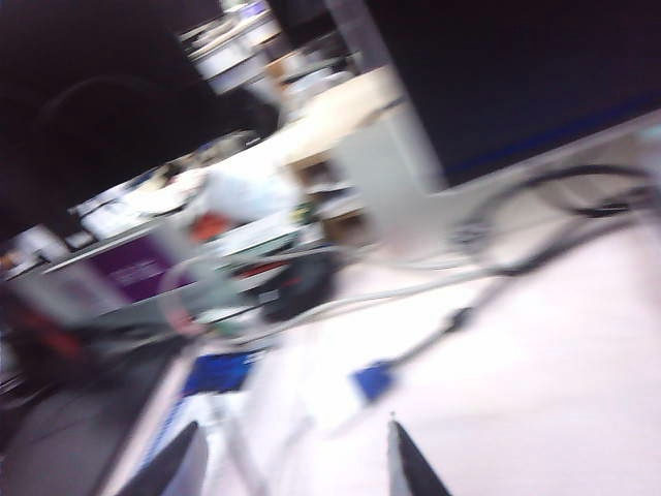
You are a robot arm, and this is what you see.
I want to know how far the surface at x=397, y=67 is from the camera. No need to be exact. Roughly 222 mm
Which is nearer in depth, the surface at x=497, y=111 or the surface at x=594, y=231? The surface at x=497, y=111
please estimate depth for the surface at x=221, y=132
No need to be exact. Roughly 573 mm
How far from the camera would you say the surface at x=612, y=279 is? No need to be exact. Roughly 384 mm
